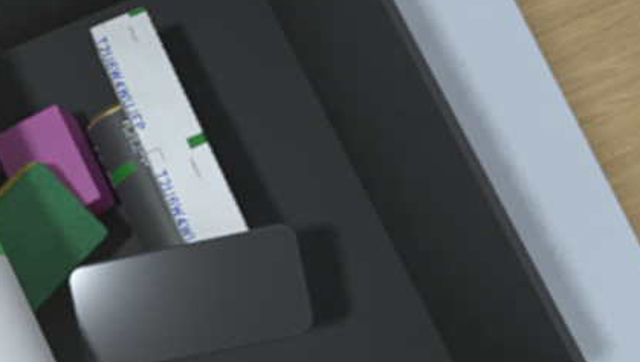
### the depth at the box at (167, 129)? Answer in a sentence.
Seen from the camera, the box at (167, 129) lies at a depth of 80.6 cm.

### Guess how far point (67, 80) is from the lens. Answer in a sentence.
Seen from the camera, point (67, 80) lies at a depth of 91.3 cm.

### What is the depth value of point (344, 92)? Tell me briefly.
The picture puts point (344, 92) at a depth of 87.4 cm.

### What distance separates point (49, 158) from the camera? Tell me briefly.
The range from the camera to point (49, 158) is 84.0 cm.

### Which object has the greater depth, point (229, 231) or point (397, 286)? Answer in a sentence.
As for point (229, 231) and point (397, 286), the farther away is point (397, 286).

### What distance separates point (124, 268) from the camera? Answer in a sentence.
From the look of it, point (124, 268) is 75.8 cm from the camera.

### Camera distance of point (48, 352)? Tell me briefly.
Point (48, 352) lies at roughly 67.9 cm from the camera.

